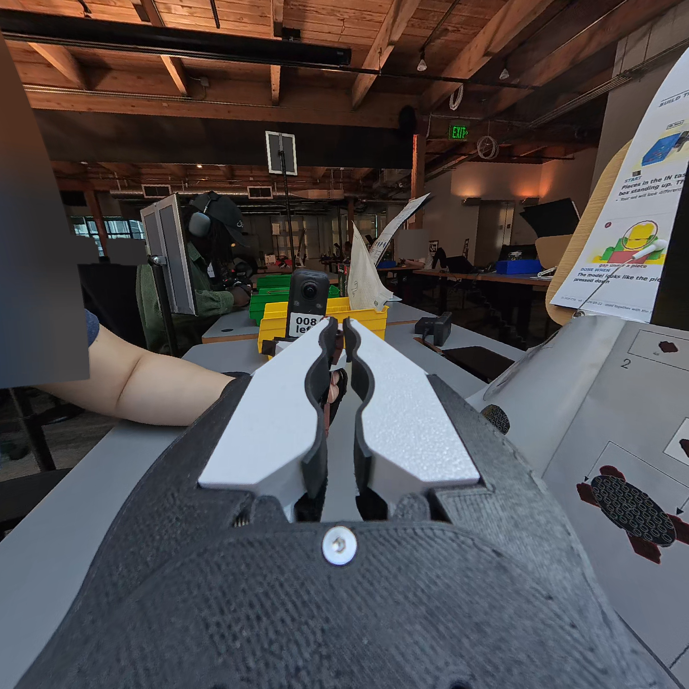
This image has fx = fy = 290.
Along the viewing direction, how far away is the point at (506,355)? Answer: 608 mm
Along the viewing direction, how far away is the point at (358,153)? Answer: 4901 mm
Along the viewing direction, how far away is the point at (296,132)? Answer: 4609 mm
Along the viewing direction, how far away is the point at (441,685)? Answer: 37 mm
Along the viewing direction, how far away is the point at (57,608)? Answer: 196 mm
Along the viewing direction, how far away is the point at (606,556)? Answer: 185 mm
